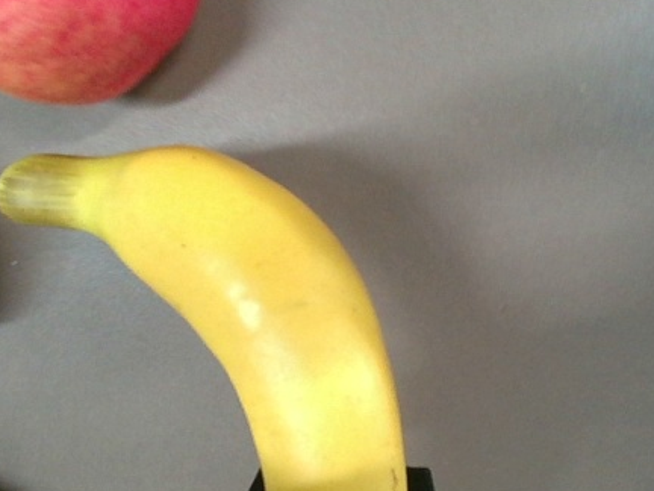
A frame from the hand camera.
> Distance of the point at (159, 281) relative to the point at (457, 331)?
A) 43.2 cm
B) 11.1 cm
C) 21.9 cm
B)
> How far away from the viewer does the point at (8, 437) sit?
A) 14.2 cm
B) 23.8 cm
B)
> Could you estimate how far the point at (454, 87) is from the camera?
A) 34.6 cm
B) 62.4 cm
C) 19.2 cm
C)
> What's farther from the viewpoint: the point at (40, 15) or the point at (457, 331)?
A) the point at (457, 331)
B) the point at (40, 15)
A)
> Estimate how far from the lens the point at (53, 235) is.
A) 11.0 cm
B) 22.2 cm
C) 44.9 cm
B)
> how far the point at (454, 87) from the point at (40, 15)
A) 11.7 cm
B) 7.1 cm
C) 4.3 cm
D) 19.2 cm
A)
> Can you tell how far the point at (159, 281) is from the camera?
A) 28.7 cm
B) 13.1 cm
B)
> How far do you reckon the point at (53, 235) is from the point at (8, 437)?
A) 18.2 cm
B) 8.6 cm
B)
